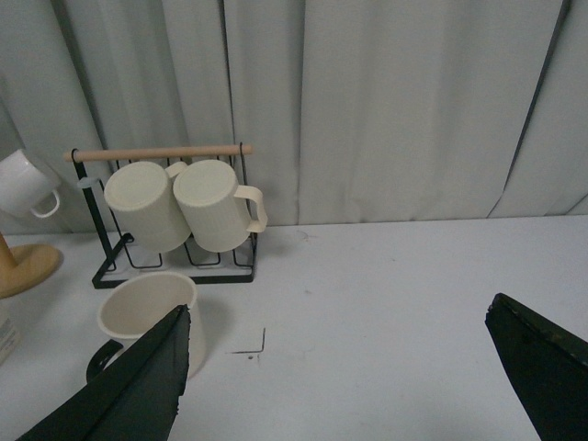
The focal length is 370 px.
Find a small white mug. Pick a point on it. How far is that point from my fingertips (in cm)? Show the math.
Where the fingertips would meet: pixel (323, 307), depth ~ 10.0 cm
Small white mug: pixel (138, 192), depth ~ 40.3 cm
Forward = object depth - fingertip depth = 40.3 - 10.0 = 30.3 cm
Right of the fingertips ~ -18.0 cm
Down from the fingertips ~ -5.9 cm
Total distance = sqrt(forward**2 + right**2 + down**2) = sqrt(30.3**2 + (-18.0)**2 + (-5.9)**2) = 35.7 cm
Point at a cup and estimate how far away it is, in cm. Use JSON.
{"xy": [209, 193], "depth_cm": 40.3}
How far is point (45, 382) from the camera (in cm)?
37.2
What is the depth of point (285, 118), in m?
0.50
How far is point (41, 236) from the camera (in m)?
0.62
